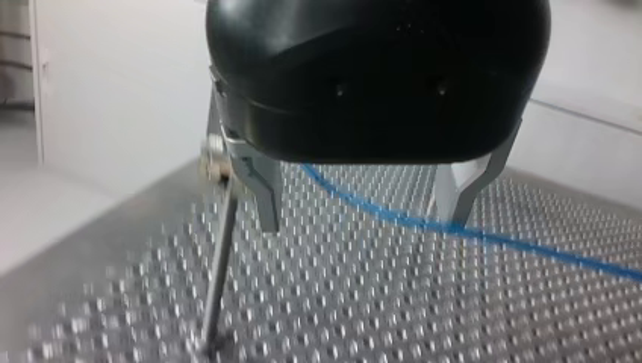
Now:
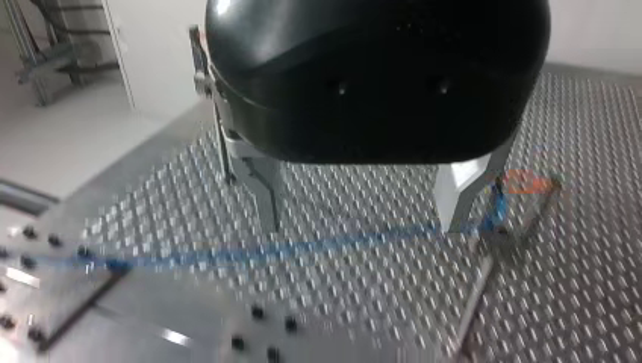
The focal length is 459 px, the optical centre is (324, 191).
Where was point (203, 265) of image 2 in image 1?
out of view
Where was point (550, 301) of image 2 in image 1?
out of view
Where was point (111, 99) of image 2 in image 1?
[14, 143]
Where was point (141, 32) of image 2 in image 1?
[72, 74]
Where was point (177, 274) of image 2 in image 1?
out of view
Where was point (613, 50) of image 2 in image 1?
[604, 185]
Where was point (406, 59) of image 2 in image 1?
on the gripper
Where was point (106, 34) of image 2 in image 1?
[27, 69]
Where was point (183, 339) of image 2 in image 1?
out of view
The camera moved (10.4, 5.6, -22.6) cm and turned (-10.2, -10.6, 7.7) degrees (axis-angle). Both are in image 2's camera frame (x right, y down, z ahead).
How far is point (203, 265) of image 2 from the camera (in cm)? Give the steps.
Match in image 1: out of view, so can't triangulate
Depth ≈ 41.3 cm
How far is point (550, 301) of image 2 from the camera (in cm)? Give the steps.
Match in image 1: out of view, so can't triangulate
Depth ≈ 39.0 cm
